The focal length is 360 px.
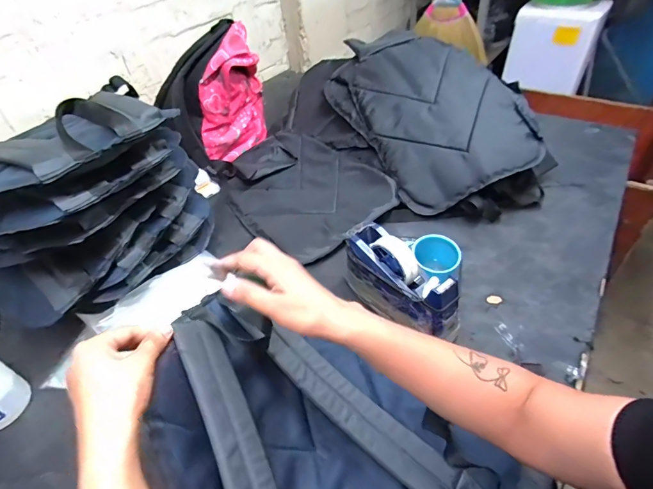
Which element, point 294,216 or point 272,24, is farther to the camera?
point 272,24

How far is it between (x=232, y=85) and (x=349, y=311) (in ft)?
2.267

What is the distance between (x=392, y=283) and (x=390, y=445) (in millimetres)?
214

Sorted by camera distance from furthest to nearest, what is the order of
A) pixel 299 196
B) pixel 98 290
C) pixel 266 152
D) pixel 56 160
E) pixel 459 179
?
pixel 266 152, pixel 299 196, pixel 459 179, pixel 98 290, pixel 56 160

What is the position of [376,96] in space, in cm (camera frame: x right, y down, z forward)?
(11.4, -34.0, 83.3)

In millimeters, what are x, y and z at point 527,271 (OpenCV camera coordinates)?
(360, 49, 650)

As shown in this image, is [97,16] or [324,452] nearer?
[324,452]

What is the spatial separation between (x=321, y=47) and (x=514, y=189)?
3.450 feet

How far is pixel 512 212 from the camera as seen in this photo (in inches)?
29.74

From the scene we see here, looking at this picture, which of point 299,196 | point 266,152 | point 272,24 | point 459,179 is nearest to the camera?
point 459,179

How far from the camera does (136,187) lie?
0.508 metres

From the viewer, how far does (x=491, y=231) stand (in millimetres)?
730

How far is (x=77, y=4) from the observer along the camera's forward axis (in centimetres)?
89.7

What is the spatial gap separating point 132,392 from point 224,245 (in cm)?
49.2

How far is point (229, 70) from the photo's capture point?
78.3 centimetres

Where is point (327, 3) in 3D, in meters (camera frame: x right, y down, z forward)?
(0.004, -0.926, 1.396)

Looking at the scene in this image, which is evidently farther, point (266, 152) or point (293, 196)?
point (266, 152)

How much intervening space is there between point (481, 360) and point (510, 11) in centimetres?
252.1

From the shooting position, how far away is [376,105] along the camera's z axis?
2.700 feet

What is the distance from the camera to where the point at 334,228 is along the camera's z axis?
74.1 cm

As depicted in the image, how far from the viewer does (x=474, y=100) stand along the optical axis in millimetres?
757

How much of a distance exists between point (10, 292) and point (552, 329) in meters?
0.808

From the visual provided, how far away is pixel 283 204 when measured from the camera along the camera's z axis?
826 mm
